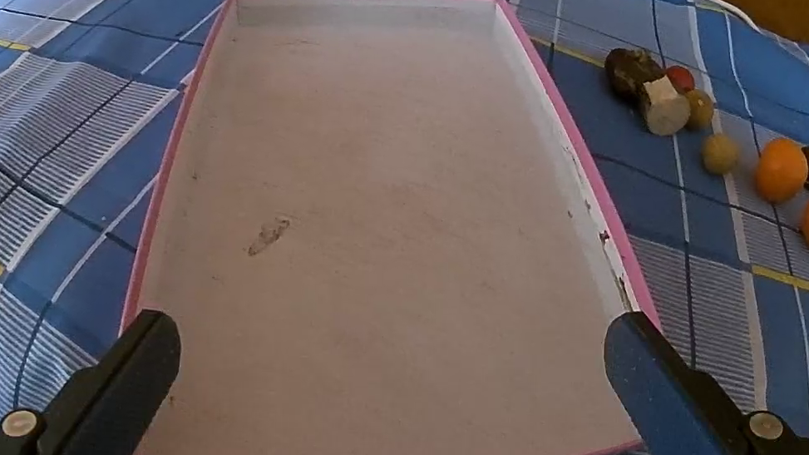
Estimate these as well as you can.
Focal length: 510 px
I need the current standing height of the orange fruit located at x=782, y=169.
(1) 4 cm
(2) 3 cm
(2) 3 cm
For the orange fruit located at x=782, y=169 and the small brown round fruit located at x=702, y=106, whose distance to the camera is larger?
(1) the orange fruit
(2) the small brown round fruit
(2) the small brown round fruit
